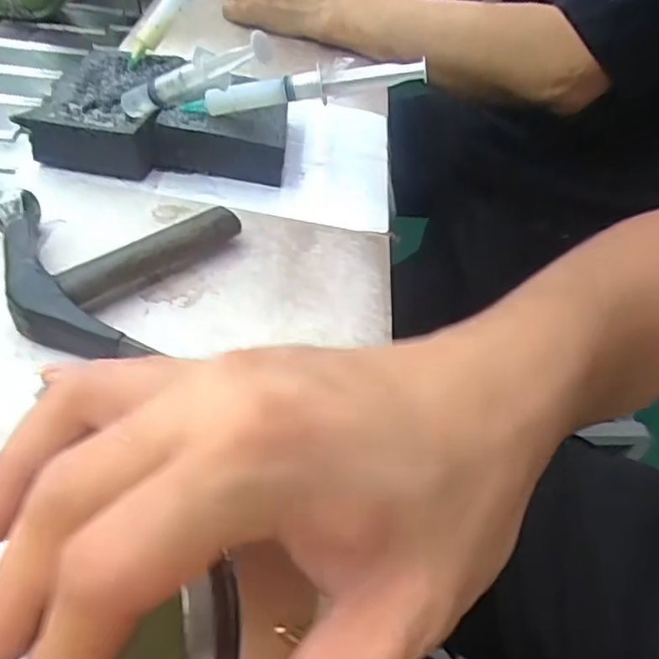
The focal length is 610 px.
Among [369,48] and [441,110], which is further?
[441,110]

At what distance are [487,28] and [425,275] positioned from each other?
16.66 inches

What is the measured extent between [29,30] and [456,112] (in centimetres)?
52.2

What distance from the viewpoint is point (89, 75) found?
1.469 ft

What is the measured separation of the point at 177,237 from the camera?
34.1 cm

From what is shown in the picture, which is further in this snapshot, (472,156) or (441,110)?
(472,156)

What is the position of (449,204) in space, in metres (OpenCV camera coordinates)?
(0.158, -0.165, 0.811)

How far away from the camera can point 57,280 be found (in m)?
0.309

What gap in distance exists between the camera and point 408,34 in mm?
559

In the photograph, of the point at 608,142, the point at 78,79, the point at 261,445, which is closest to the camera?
the point at 261,445

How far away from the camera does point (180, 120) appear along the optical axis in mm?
413

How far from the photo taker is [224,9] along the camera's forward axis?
2.131ft

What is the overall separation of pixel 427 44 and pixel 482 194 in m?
0.260

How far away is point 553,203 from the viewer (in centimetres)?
81.7

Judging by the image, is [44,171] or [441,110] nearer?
[44,171]

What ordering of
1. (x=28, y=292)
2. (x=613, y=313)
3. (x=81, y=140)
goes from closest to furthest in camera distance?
(x=613, y=313), (x=28, y=292), (x=81, y=140)

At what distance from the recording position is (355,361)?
0.163m

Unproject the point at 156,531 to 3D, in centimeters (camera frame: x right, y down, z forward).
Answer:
(-3.6, 4.3, 13.0)

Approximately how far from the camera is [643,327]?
0.765 ft

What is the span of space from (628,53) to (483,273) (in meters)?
0.409

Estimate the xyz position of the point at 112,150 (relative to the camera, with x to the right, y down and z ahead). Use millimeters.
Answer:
(-141, -116, 398)

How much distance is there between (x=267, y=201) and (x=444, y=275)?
1.788 ft

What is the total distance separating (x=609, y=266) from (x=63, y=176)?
1.126 feet
